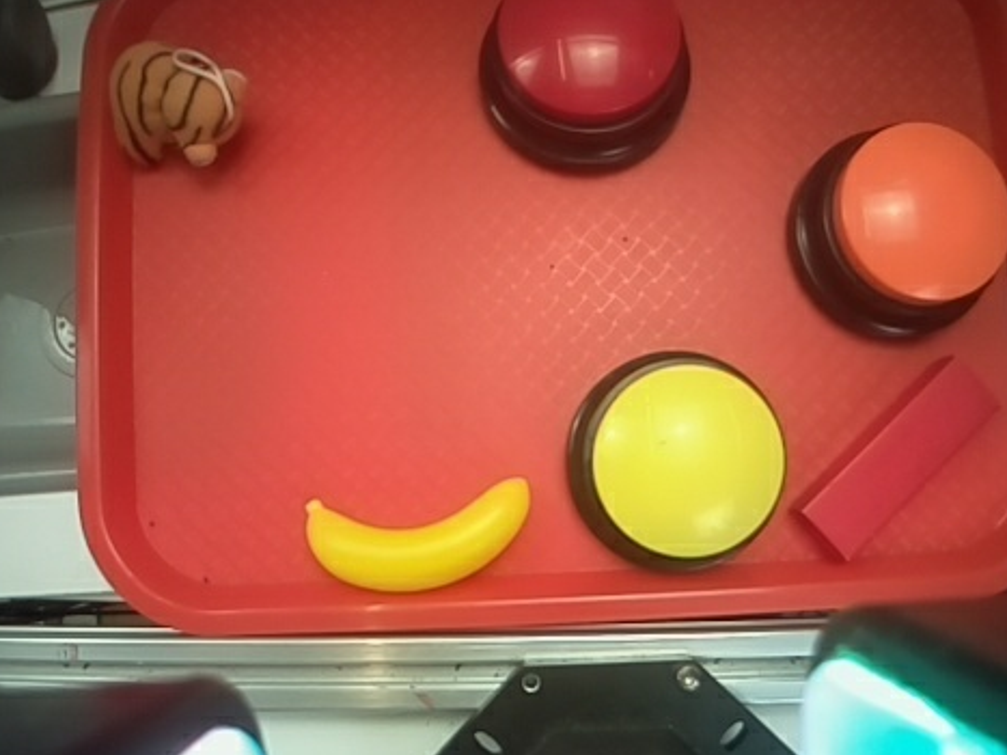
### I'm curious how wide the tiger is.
0.039 meters

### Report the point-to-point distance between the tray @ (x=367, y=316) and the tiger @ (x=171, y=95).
0.112 meters

